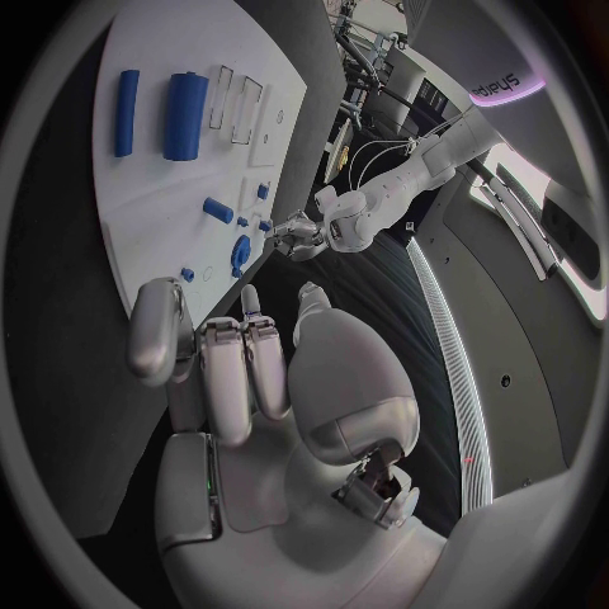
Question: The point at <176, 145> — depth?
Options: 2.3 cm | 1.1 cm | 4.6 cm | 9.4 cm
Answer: 9.4 cm

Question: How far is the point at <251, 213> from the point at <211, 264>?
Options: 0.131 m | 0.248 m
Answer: 0.131 m

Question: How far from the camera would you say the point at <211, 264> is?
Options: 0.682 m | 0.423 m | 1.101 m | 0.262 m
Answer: 0.262 m

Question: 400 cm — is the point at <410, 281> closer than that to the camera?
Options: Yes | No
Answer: Yes

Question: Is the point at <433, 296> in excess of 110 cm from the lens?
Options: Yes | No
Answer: Yes

